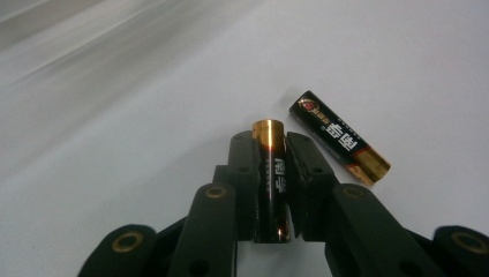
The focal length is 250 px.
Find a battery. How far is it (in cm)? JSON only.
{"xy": [330, 129], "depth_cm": 11.1}
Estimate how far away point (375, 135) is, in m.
0.13
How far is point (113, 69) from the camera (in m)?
0.12
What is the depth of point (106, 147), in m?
0.11
